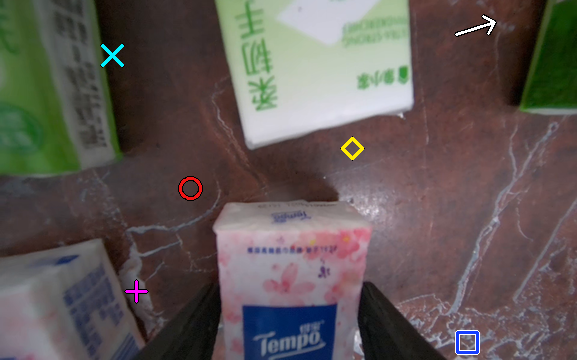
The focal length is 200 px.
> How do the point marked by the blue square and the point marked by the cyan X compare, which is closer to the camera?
the point marked by the cyan X
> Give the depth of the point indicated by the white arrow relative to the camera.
3.2 in
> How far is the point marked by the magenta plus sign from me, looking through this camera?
3.7 in
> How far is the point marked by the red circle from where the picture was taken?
3.4 in
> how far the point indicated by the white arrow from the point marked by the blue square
6.4 in
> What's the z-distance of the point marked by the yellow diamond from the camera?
3.5 in
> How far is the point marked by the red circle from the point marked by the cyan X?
2.0 in
